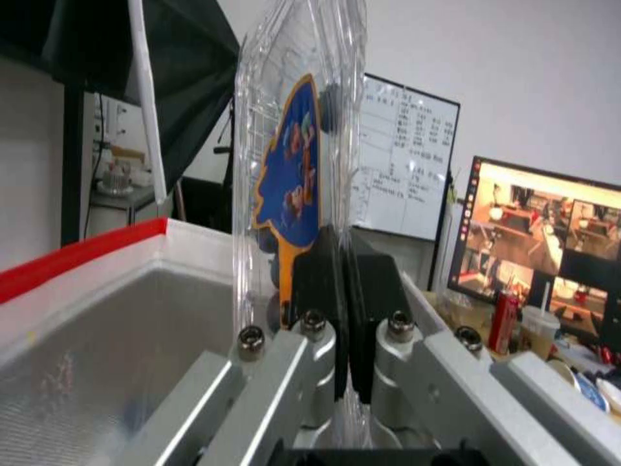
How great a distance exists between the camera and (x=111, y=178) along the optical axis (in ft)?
4.961

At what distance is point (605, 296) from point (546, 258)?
0.532 ft

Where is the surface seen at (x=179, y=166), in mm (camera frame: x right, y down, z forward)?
(-436, -170, 1043)

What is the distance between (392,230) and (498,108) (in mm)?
1219

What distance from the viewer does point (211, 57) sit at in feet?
3.514

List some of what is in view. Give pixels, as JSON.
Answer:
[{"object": "clear hinged lid", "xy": [284, 175]}]

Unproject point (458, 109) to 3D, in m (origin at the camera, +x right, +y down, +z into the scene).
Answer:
(1.232, -0.780, 2.594)

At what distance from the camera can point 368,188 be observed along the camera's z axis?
8.295 ft

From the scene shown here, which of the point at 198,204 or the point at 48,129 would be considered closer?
the point at 48,129

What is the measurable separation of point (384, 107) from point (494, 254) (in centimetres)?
163.1

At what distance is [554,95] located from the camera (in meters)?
2.738

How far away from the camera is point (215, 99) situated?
3.632 ft

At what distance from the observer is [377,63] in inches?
97.61

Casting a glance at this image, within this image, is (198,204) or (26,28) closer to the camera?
(26,28)

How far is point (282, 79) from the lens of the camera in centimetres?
17.8

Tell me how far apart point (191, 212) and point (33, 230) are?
149.8cm

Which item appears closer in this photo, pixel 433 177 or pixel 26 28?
pixel 26 28

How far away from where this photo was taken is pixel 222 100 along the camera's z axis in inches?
44.42
